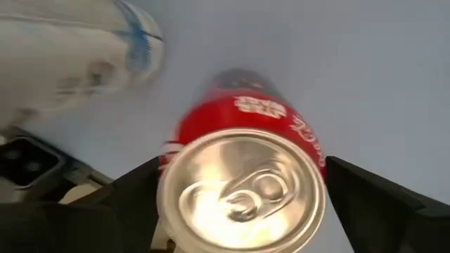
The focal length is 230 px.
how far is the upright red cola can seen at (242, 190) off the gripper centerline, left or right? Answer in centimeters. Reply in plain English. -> That's 0.5cm left.
